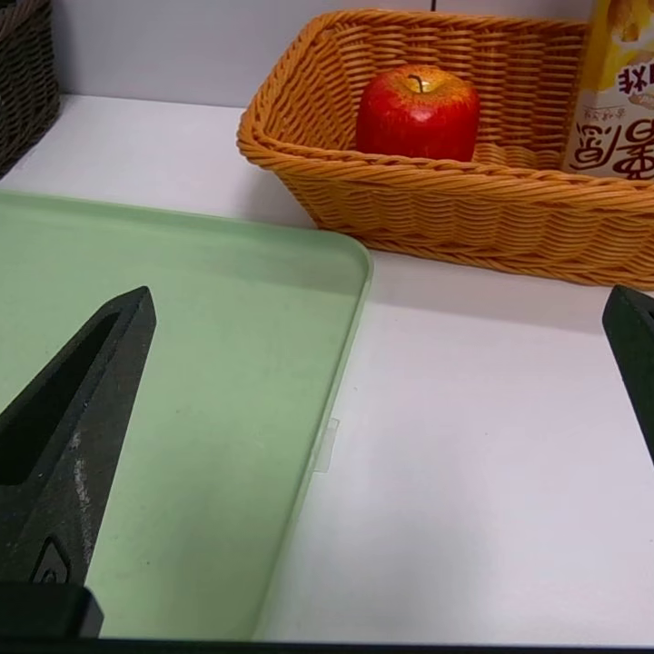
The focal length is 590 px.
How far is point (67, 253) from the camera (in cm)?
41.0
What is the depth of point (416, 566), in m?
0.256
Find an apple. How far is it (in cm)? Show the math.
Position in the image: (420, 103)
Opposite edges: (359, 106), (479, 116)
Size in pixels = √((479 − 359)² + (116 − 106)²) = 120 px
True size ≈ 7.4 cm
Depth = focal length × true size ÷ size in pixels = 590 × 7.4 ÷ 120 = 36.4 cm
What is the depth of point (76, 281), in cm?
39.1
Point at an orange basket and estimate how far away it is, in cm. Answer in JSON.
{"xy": [497, 212], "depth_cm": 32.4}
